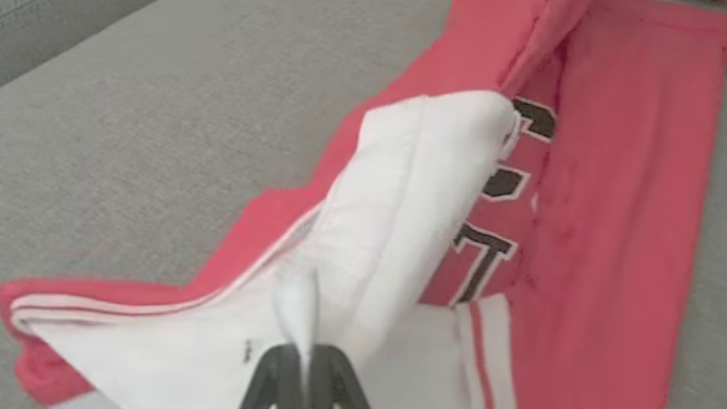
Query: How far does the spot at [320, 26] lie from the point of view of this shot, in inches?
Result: Close to 15.2in.
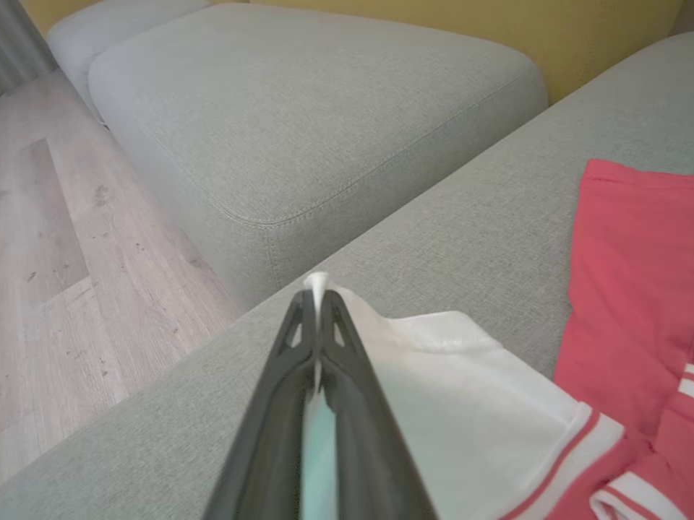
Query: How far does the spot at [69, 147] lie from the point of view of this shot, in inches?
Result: Close to 56.4in.
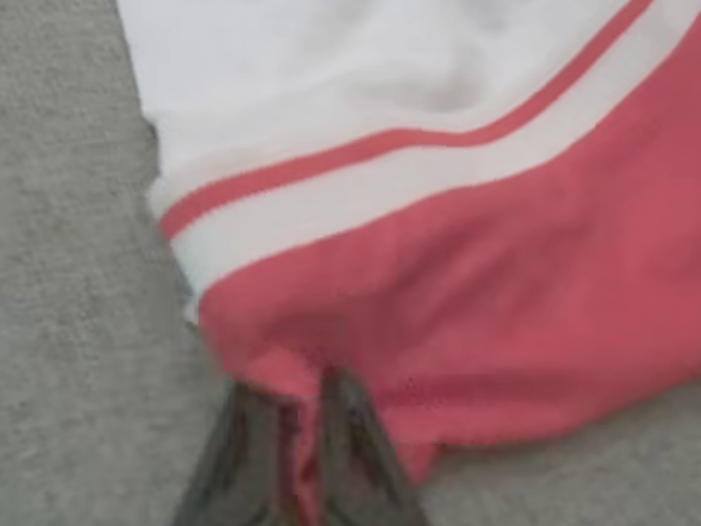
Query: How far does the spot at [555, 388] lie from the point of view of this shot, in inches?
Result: Close to 4.3in.
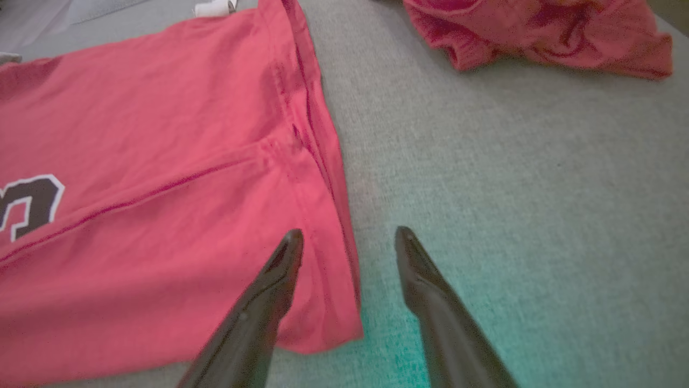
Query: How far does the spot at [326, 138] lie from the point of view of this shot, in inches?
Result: Close to 5.3in.
